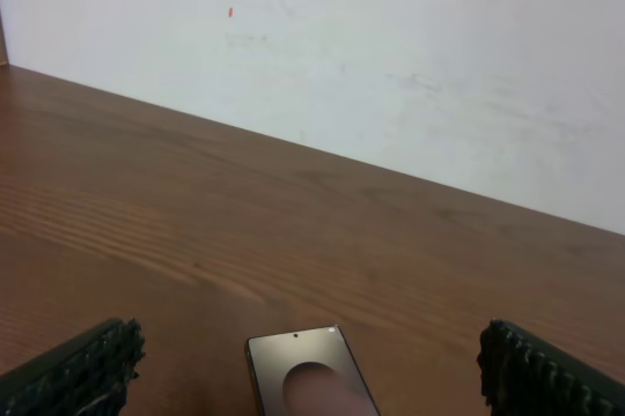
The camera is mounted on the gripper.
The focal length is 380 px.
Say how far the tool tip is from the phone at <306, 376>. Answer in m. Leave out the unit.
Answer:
0.186
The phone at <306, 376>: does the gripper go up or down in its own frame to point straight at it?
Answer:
down
